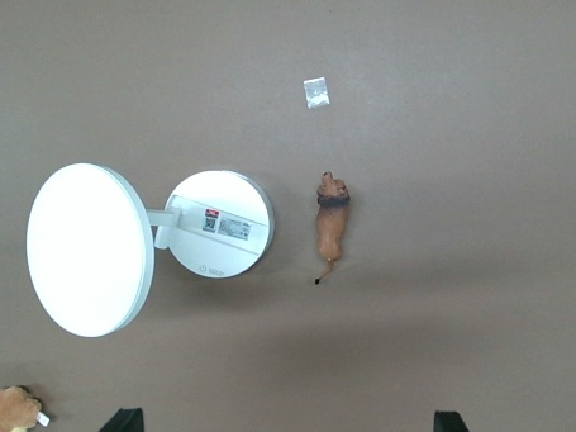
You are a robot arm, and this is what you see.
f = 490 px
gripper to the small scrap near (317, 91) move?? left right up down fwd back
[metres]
right by 0.00 meters; up by 0.19 meters; forward by 0.39 meters

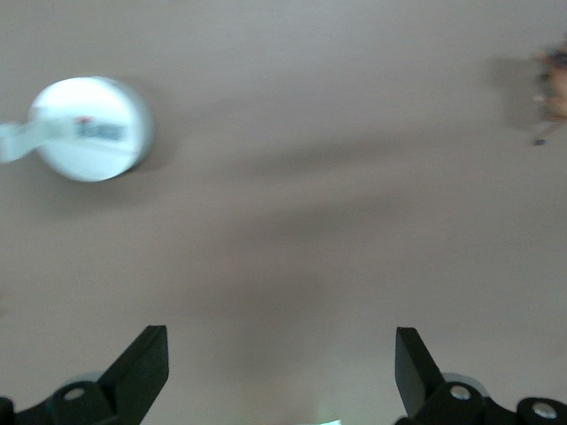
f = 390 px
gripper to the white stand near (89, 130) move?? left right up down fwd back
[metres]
left by 0.24 meters; up by 0.10 meters; forward by 0.28 meters

